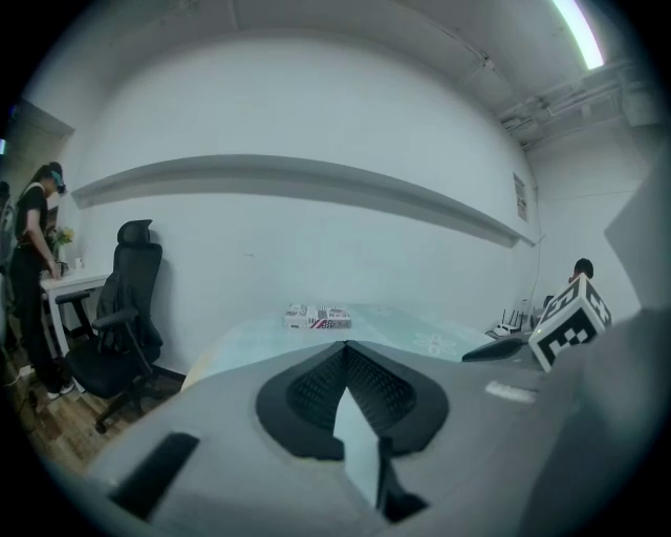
[INFO] pixel 230,142 depth (from camera) (cm): 58.5
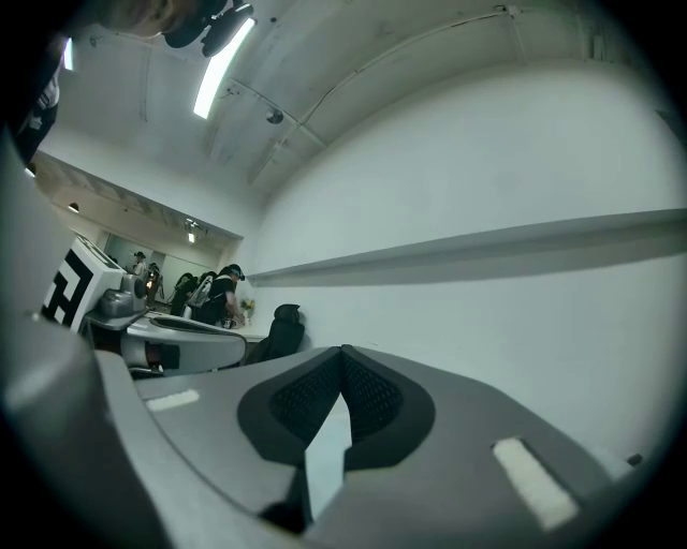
[INFO] pixel 323,197 depth (from camera) (cm): 135.9
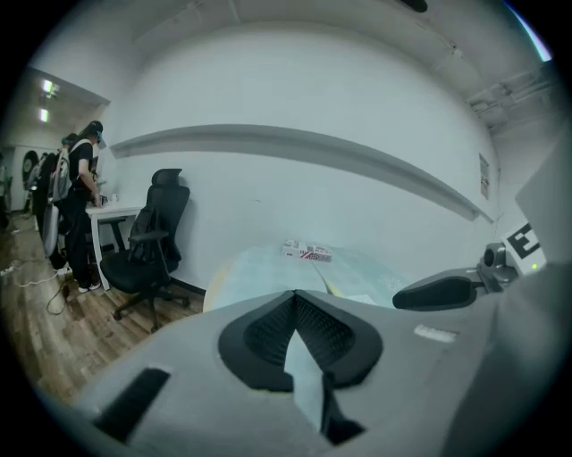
[INFO] pixel 171,184 depth (from camera) (cm): 85.0
